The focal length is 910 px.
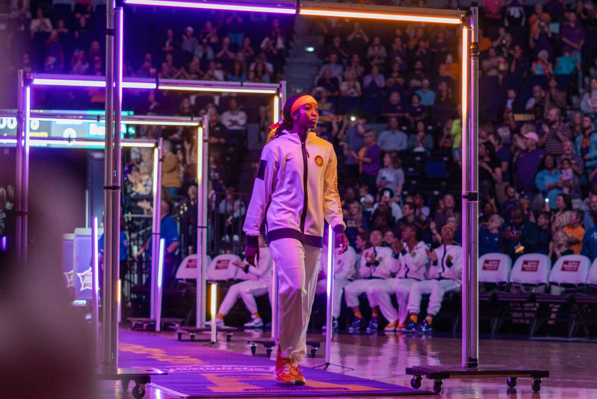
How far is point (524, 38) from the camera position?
2008cm

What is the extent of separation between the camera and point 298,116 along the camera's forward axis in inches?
261

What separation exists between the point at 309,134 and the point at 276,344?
1.90m

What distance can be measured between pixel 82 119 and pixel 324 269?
4267mm

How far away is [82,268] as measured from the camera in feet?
44.7

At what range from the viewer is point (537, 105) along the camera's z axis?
17212 mm

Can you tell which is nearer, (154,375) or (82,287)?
(154,375)

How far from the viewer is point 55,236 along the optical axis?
2.41 m

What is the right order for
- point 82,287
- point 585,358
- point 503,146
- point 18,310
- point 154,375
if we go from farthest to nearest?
1. point 503,146
2. point 82,287
3. point 585,358
4. point 154,375
5. point 18,310

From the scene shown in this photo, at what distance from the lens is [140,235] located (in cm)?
1600

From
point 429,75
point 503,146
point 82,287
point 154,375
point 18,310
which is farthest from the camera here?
point 429,75

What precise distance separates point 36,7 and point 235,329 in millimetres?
13436

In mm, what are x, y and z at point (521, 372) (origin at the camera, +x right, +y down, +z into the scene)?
(1576, 1218, 6392)

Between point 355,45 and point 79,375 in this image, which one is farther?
point 355,45

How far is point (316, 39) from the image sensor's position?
872 inches

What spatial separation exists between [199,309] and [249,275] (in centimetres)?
283

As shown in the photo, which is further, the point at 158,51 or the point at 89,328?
the point at 158,51

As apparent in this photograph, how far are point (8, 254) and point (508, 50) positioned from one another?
752 inches

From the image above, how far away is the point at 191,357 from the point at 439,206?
6860 millimetres

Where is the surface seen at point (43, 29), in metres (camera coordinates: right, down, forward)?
(-5.85, -3.90, 20.96)

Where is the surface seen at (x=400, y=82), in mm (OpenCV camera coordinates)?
(2120, -2427, 18924)

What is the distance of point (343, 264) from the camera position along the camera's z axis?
46.3ft

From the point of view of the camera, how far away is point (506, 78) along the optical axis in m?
18.5
